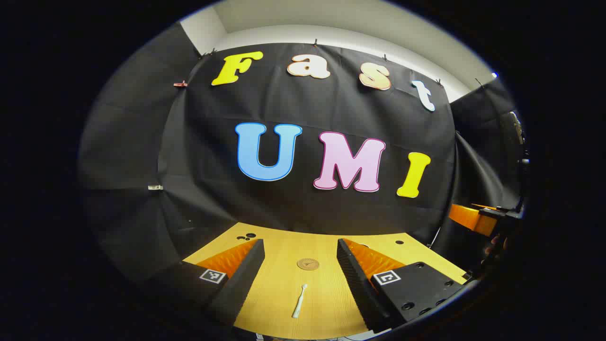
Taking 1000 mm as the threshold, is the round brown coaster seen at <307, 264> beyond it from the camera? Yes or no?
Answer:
No
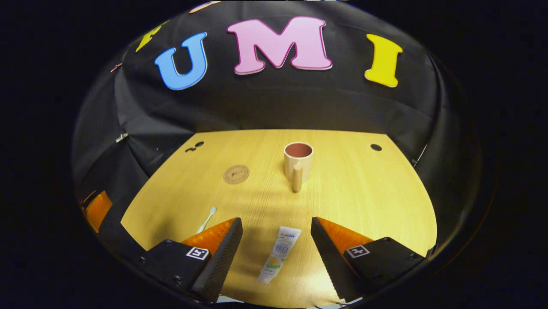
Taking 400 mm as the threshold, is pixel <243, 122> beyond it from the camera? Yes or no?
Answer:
Yes
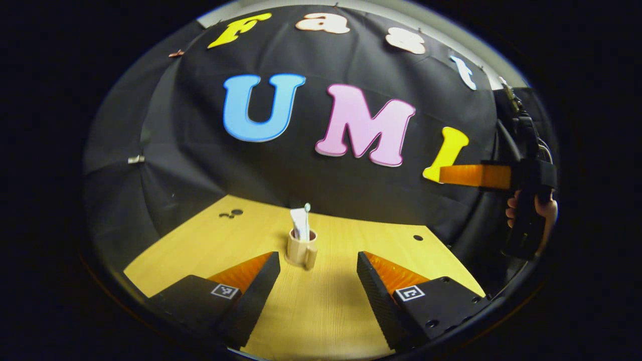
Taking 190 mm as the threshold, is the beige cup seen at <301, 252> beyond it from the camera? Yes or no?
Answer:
Yes
